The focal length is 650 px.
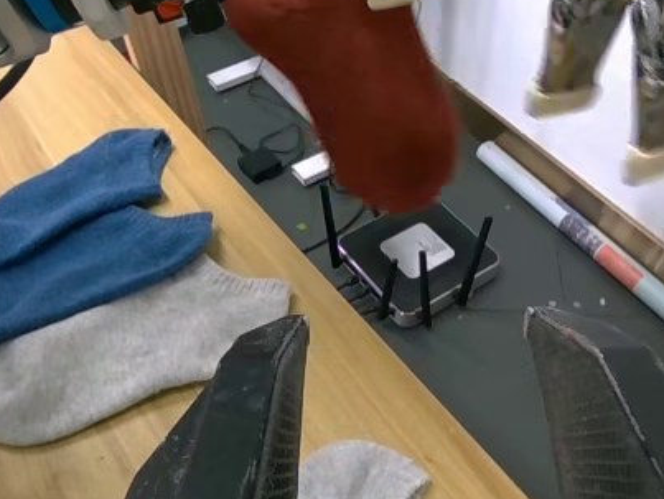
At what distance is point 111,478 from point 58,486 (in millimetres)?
27

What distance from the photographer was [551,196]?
1281mm

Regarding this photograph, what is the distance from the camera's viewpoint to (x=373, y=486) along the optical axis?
304mm

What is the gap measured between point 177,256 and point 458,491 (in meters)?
0.22

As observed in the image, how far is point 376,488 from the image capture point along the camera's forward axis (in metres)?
0.30

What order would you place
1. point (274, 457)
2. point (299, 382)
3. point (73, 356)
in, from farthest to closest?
1. point (73, 356)
2. point (299, 382)
3. point (274, 457)

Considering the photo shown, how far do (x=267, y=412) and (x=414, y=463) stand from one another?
0.842 feet

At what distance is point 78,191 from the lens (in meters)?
0.47

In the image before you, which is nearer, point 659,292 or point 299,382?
point 299,382

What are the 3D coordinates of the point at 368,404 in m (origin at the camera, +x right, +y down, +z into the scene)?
(0.019, 0.082, 0.339)

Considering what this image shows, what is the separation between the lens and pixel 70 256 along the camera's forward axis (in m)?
0.42

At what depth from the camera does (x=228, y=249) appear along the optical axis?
42.1 cm

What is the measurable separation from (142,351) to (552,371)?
0.31m

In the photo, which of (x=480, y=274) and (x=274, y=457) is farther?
(x=480, y=274)

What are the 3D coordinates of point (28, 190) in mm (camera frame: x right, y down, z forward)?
(-220, -43, 475)

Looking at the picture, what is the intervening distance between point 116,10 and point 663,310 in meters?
1.12

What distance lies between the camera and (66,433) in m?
0.34

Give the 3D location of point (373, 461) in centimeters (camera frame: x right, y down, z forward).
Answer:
(2.0, 10.4, 31.2)

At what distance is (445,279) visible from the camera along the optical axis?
1162 mm

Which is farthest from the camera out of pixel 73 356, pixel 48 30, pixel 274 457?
pixel 73 356

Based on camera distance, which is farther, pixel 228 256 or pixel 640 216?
pixel 640 216

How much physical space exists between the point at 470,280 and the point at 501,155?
15.08 inches

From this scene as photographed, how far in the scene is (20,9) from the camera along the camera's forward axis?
0.761ft
